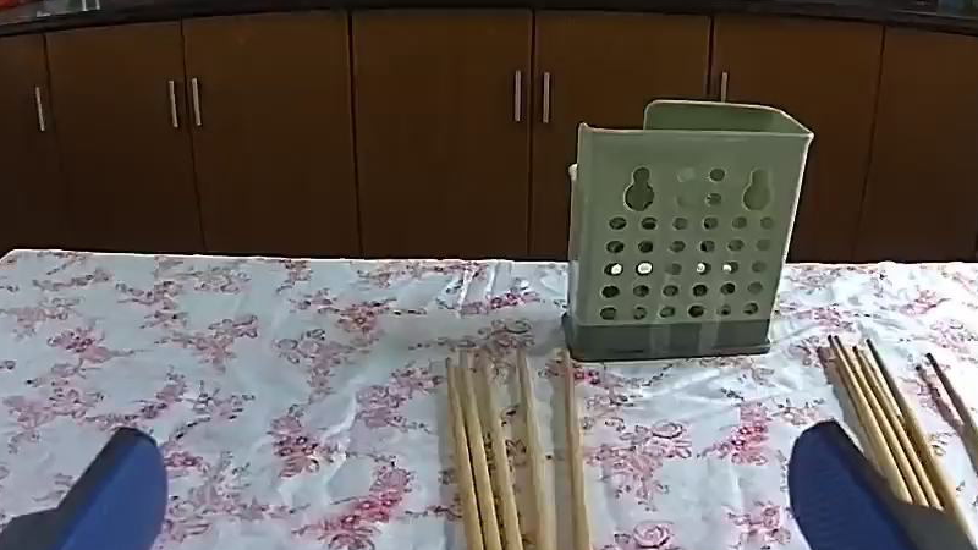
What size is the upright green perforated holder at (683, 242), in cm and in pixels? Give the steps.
Physical size ≈ 15.6 cm
Edge pixels: (679, 358), (693, 101)
Apparent size = √((693 - 679)² + (358 - 101)²) = 257 px
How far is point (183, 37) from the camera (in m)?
1.50
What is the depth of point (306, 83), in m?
1.54
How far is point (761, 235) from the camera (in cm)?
41.2
